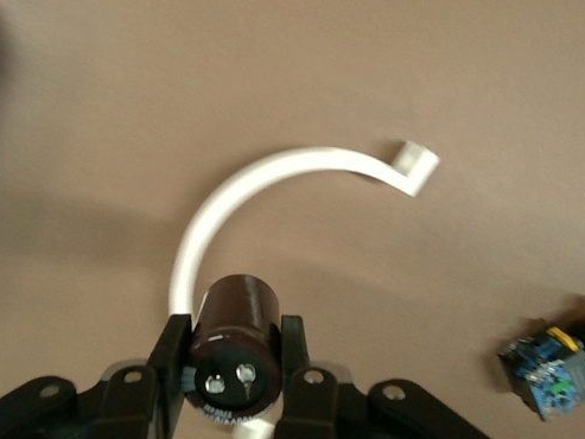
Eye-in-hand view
1. What's the overall length of the capacitor at pixel [231, 370]?
Around 5 centimeters, longest side.
